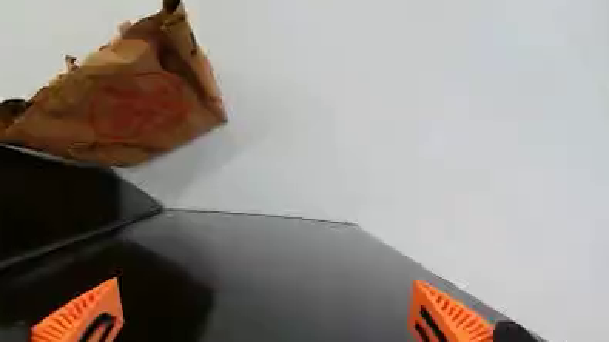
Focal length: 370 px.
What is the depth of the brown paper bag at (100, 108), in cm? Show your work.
Actual span ~ 34.8 cm
Edge pixels: (26, 147), (204, 54)
Span in pixels = sqrt((204 - 26)**2 + (147 - 54)**2) = 201 px
Distance = focal length * actual span / span in pixels = 370 * 34.8 / 201 = 64.1 cm
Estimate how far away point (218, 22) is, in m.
0.885
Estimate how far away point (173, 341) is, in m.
0.238
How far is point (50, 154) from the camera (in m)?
0.740
